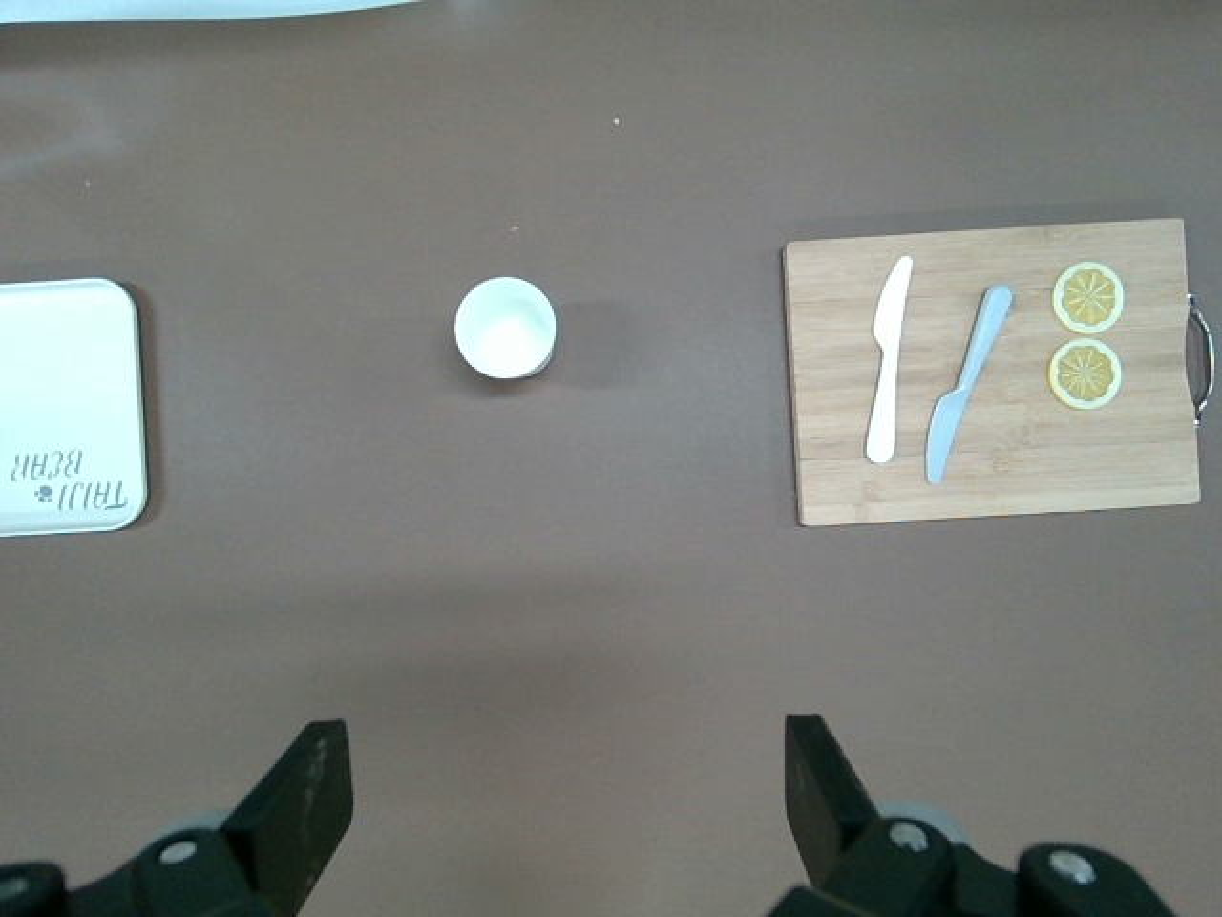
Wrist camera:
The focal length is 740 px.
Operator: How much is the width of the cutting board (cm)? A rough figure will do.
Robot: About 33 cm.
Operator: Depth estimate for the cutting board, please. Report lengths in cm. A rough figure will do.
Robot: About 61 cm.
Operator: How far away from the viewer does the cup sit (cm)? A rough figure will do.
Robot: About 58 cm.
